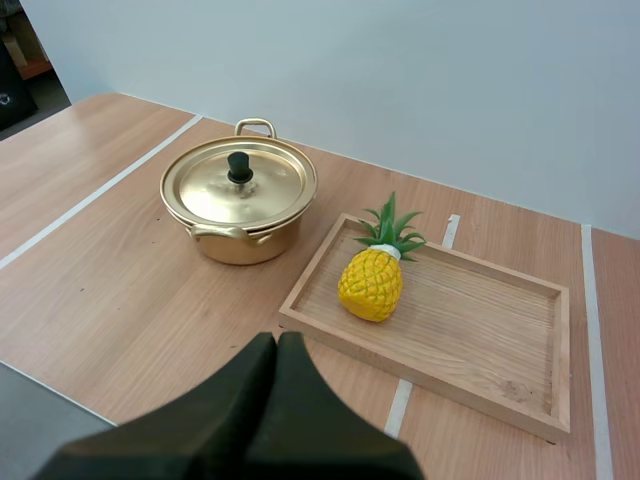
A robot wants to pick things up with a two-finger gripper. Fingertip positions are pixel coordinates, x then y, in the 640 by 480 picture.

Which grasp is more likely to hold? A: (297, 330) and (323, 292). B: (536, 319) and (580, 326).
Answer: B

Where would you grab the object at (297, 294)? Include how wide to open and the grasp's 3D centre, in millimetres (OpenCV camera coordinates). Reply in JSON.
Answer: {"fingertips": [[404, 385], [413, 355]], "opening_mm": 31, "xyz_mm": [76, 113, 347]}

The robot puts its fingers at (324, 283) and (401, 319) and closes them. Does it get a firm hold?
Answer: No

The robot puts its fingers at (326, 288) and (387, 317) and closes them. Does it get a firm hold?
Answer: No

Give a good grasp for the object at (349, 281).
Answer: [[346, 250], [409, 276]]

